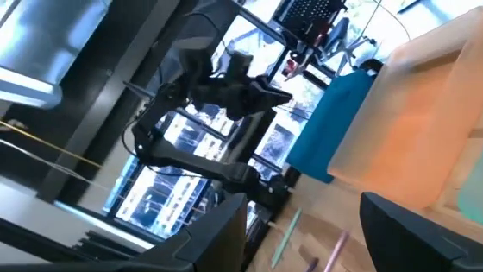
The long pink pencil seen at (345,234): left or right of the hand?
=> Right
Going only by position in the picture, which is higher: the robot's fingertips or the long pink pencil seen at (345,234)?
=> The robot's fingertips
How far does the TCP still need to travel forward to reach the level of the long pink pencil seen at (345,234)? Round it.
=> Around 28cm
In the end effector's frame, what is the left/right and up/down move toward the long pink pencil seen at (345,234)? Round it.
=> Right: 9cm / down: 22cm
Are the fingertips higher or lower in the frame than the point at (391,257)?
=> Higher
